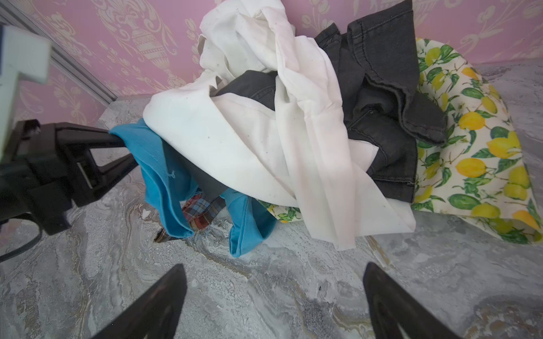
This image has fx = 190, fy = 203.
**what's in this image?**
A wrist-camera view of a heap of white, dark, turquoise and lemon-print cloth on a grey marbled surface, with black gripper parts at the edges and a pink patterned backdrop behind.

**What's the length of the vector from the white cloth at (250,137) to the point at (191,301)? Measure in centimeters.**
24.1

**what is distance between the turquoise cloth at (160,167) and the point at (180,54)
Measure in centimeters.**
40.6

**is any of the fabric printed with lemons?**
yes, one piece is

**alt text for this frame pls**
A pile of mixed fabrics on a grey marbled surface against a pink patterned backdrop, with a black gripper at the left.

